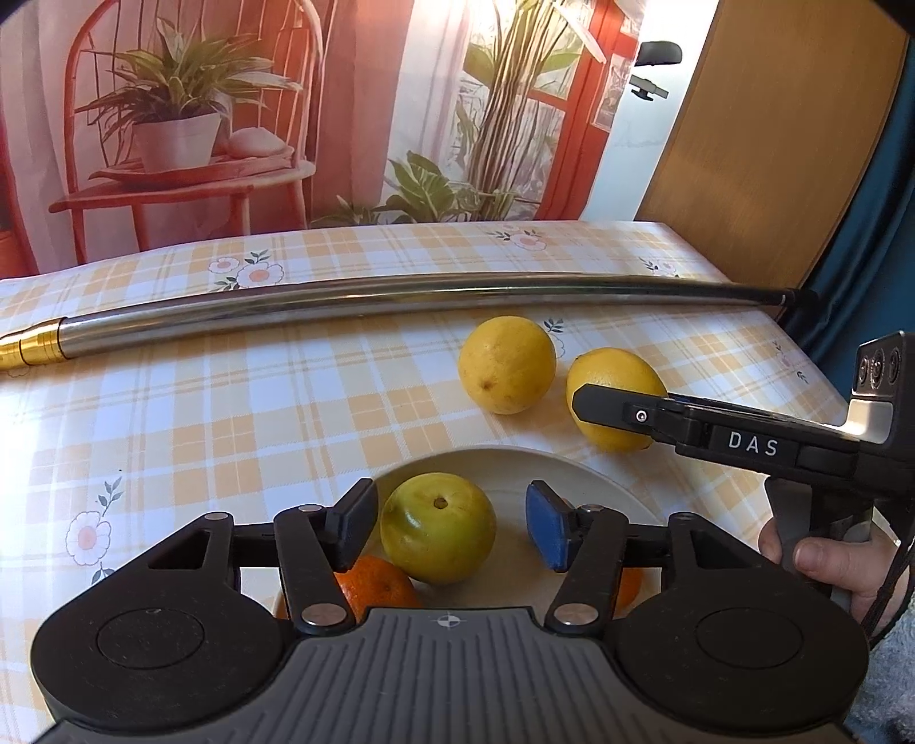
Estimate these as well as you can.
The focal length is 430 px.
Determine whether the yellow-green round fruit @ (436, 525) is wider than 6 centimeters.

no

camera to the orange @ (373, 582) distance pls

14.2 centimeters

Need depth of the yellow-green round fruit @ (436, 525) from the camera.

15.5 centimeters

